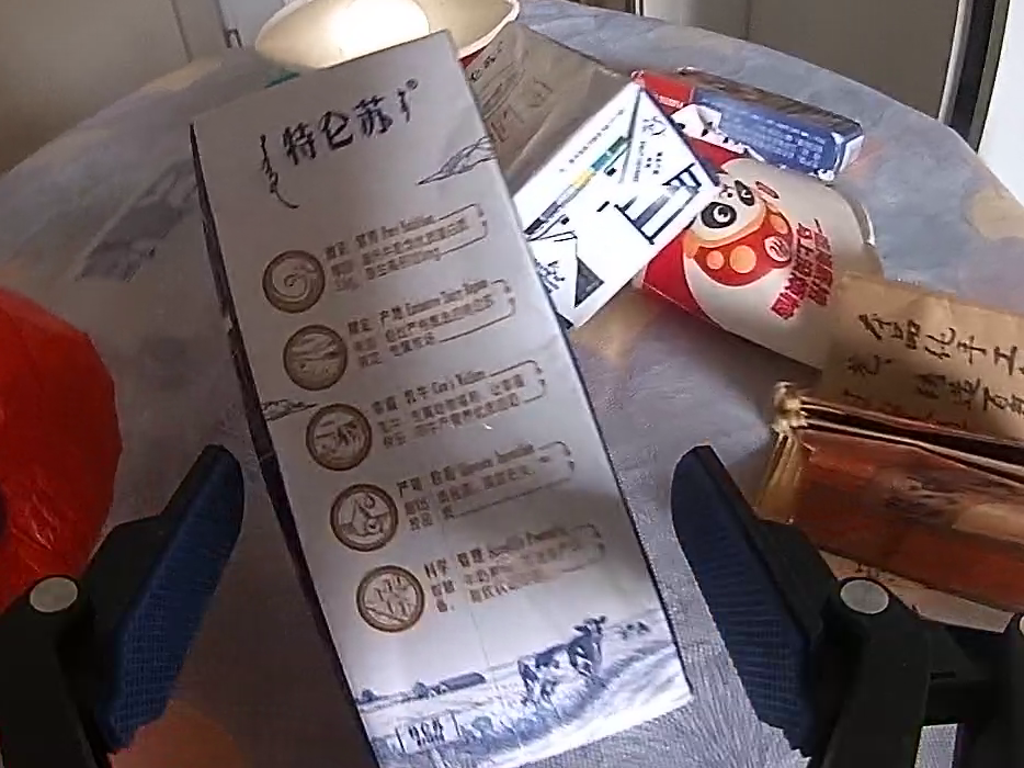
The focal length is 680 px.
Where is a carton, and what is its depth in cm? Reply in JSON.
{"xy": [433, 388], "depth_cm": 10.6}
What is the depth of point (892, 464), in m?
0.135
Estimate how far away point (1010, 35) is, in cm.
40.4
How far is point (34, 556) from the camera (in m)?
0.107
